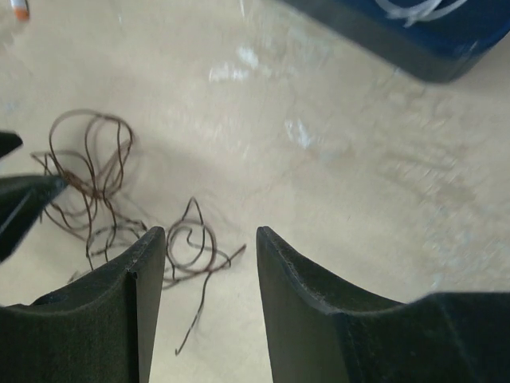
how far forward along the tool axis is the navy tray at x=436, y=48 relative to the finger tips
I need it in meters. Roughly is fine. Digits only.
0.08
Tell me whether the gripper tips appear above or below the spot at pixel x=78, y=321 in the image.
above
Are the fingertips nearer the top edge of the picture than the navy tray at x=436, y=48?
no
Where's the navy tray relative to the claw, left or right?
right
